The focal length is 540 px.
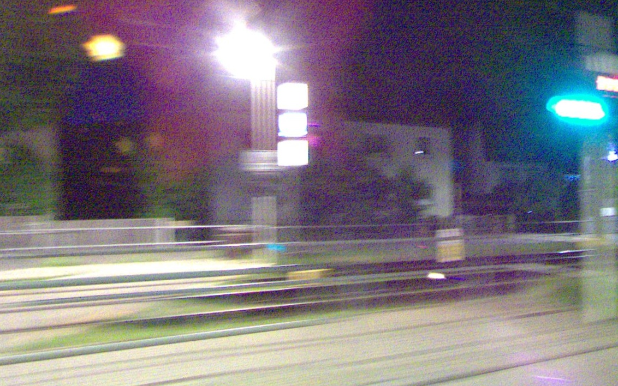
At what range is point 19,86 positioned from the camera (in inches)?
701

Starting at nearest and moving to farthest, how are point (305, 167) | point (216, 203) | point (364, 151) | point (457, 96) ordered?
1. point (305, 167)
2. point (216, 203)
3. point (364, 151)
4. point (457, 96)

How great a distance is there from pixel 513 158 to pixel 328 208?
20.9 meters

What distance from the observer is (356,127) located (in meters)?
31.9

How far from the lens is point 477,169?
135 ft

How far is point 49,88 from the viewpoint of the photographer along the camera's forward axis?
18325 mm

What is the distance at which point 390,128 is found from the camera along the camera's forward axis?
32901 mm

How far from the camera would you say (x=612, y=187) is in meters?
32.9

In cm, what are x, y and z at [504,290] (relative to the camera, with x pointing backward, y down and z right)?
(-889, 161, 337)

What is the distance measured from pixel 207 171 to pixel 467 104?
4813 centimetres

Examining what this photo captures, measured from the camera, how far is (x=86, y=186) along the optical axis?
39092mm

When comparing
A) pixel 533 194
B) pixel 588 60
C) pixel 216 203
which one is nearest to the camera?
pixel 588 60

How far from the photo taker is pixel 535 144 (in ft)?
141

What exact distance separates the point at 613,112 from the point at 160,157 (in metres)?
17.6

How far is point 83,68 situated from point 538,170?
30596mm

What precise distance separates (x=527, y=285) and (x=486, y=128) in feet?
114

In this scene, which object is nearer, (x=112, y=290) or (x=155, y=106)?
(x=112, y=290)

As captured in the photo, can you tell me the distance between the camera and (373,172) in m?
26.4

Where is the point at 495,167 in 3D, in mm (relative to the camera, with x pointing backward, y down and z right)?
(-40787, -1981, 14701)

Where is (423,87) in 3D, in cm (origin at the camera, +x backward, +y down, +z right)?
(-6234, -1202, 1360)

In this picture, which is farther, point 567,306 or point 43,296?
point 43,296

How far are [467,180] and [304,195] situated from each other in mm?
21210

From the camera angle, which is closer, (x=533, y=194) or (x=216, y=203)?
(x=216, y=203)
